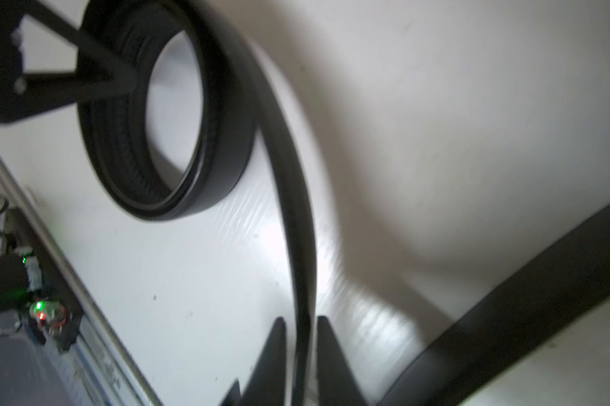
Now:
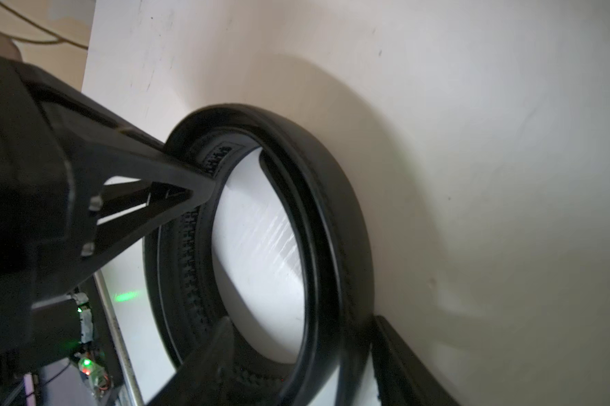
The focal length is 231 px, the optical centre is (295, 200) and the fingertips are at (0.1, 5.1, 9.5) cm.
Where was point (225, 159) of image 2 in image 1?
[144, 50]
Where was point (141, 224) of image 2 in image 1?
[68, 89]
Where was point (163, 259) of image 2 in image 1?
[101, 140]
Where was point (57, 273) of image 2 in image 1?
out of view
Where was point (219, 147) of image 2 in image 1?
[135, 31]
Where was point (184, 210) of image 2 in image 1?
[111, 92]
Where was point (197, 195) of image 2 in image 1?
[120, 79]
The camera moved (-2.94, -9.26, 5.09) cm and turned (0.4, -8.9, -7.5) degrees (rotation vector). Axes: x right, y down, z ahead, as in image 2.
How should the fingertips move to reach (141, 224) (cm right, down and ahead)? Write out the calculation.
Match in image 1: (68, 89)
Lens distortion: small
With the camera's turn undone = (68, 89) rotated by (-0.4, 8.9, 7.5) degrees = (144, 81)
Shift in y = 81 - 224 = -143 px
Pixels from centre = 81 - 200 = -119 px
Depth = (focal length * move down - pixels from centre * move ahead) / shift = (231 * (-9.26) - (-119) * 5.09) / (-143) = (-2139.06 - (-605.71)) / (-143) = -1533.35 / (-143) = 10.7 cm
Right of the camera = (x - centre x) * depth / focal length = (141 - 295) * 10.7 / 231 = -7.1 cm
Down from the camera = (y - centre y) * depth / focal length = (224 - 200) * 10.7 / 231 = 1.1 cm
From the fingertips = (right, down, depth) - fingertips = (-7.1, 1.1, 10.7) - (0.1, 5.1, 9.5) = (-7.2, -4.0, 1.2) cm
Would the fingertips close on that exact spot? no
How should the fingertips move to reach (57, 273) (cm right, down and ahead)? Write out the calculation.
Match in image 1: out of view, so can't triangulate
Depth: about 8.8 cm
Right of the camera: about -9.1 cm
Down from the camera: about 2.6 cm
From the fingertips = (right, down, depth) - fingertips = (-9.1, 2.6, 8.8) - (0.1, 5.1, 9.5) = (-9.2, -2.5, -0.7) cm
Would the fingertips close on that exact spot? no
